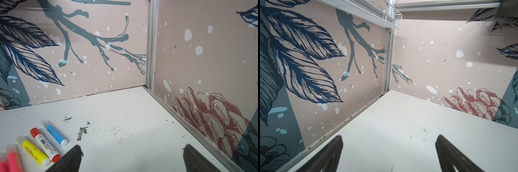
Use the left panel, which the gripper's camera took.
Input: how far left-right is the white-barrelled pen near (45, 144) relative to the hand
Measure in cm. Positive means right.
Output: -20.5
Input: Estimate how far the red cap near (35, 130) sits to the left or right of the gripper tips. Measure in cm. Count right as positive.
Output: -26.4
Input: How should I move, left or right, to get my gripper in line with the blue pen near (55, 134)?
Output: left
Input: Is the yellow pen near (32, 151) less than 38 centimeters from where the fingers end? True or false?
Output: True
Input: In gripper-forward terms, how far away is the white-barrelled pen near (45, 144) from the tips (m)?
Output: 0.105
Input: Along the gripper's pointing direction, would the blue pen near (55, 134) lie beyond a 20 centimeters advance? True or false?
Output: False
